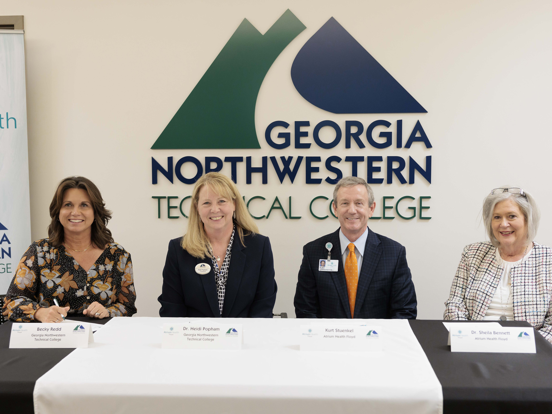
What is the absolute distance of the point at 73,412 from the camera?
1.27m

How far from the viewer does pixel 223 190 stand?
2.29 m

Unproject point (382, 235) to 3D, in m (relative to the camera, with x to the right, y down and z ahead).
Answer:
(0.83, 0.22, 3.19)

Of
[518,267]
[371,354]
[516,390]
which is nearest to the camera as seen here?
[516,390]

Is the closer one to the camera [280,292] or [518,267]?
[518,267]

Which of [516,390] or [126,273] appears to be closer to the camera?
[516,390]

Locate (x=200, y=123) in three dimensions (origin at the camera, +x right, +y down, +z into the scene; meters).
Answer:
(-0.62, -0.68, 3.39)

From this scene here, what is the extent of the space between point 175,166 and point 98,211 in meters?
1.09

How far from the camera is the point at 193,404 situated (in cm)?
125

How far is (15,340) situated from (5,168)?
2.20 m

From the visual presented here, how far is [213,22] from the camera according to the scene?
11.0 ft

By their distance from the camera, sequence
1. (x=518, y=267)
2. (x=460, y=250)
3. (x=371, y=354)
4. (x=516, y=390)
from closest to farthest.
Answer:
(x=516, y=390) < (x=371, y=354) < (x=518, y=267) < (x=460, y=250)

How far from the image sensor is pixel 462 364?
1380 millimetres

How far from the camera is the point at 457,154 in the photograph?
3.25m

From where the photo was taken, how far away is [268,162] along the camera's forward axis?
3.38 metres

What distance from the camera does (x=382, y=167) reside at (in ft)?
10.9

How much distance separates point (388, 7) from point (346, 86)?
69 cm

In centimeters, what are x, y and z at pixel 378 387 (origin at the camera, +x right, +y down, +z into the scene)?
(31, 54, 123)

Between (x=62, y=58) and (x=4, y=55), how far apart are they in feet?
1.30

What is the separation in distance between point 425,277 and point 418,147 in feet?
3.45

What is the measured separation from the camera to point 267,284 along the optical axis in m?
2.38

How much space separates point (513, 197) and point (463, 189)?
938 millimetres

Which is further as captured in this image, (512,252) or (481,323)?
(512,252)
